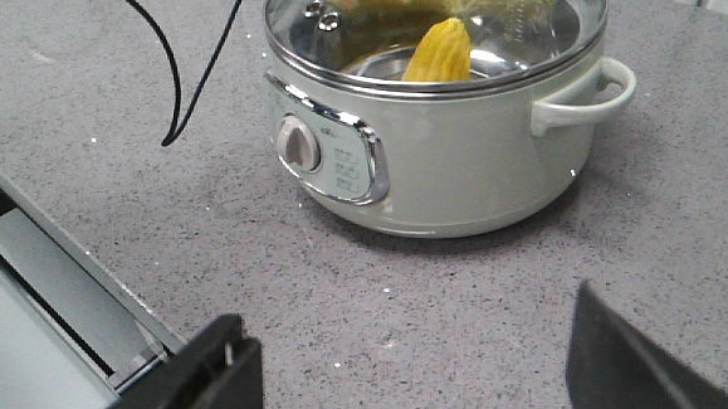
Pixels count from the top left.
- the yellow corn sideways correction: Right by 1 inch
